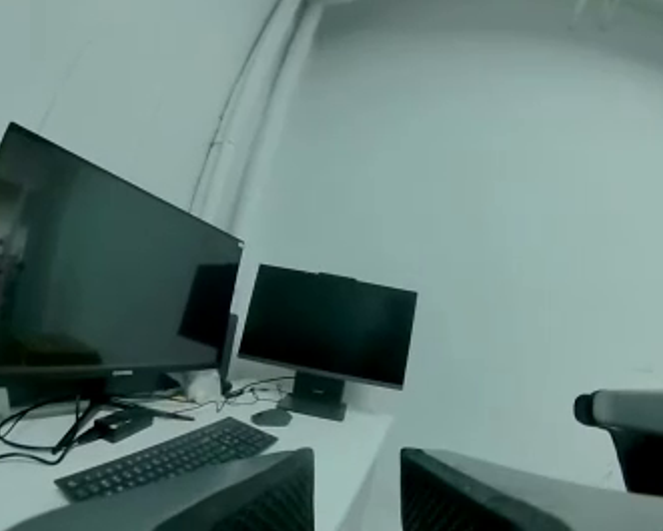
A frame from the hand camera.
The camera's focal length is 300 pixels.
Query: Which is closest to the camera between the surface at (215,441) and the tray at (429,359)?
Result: I don't see the tray anywhere in the frame.
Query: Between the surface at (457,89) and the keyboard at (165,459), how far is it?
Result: around 68.6 inches
